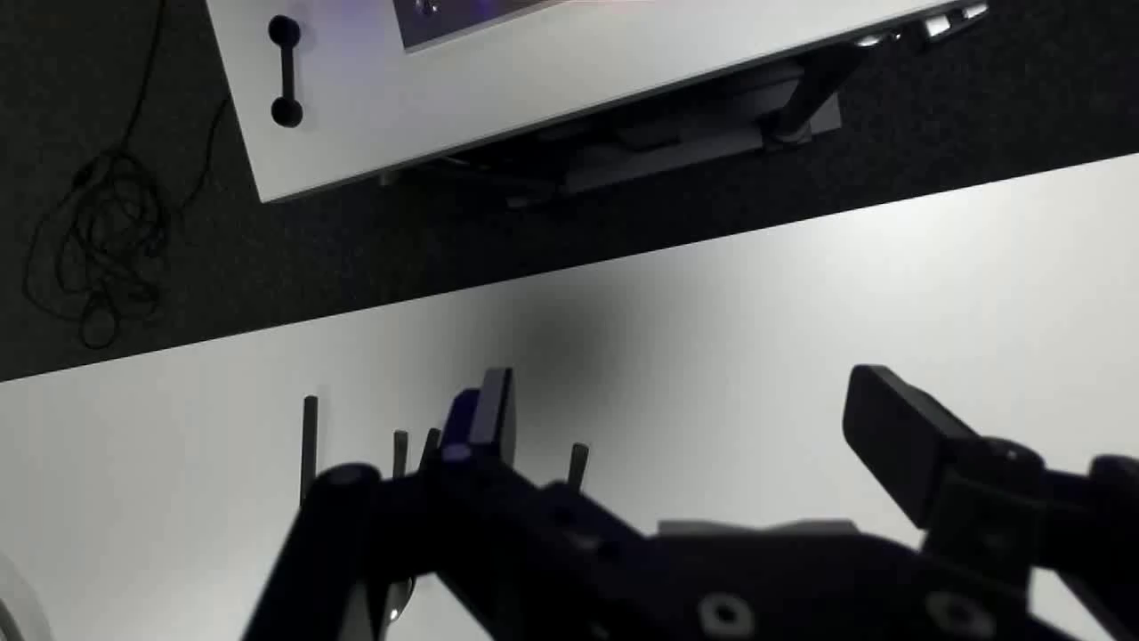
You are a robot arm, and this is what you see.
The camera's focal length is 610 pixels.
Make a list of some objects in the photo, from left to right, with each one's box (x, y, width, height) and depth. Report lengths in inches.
black cable: [22, 0, 208, 349]; 65.5 in
black cabinet handle: [268, 15, 35, 113]; 20.3 in

